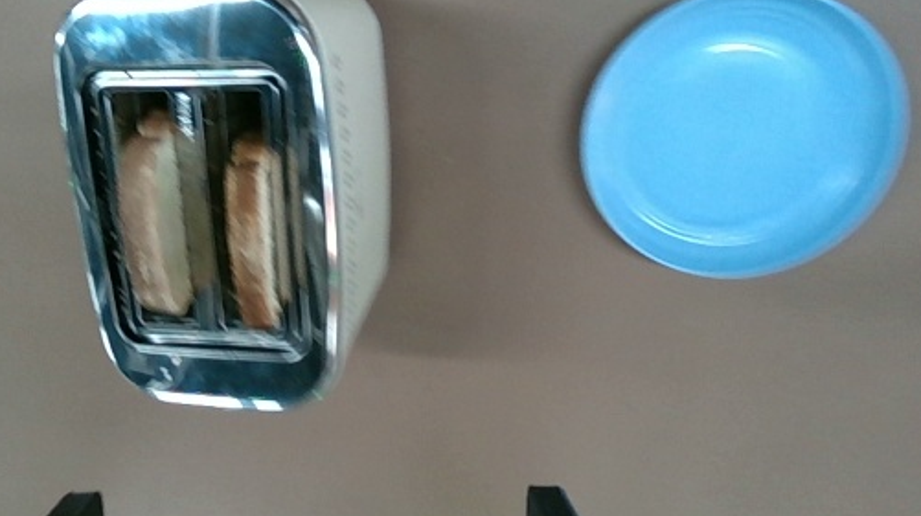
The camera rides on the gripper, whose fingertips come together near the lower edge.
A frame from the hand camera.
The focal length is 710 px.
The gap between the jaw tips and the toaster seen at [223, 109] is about 26 cm.
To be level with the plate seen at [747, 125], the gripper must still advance 33 cm.
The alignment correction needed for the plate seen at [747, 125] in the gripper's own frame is 27 cm right and 11 cm up.
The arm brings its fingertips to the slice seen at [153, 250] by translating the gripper 10 cm left, 4 cm up and 20 cm forward.
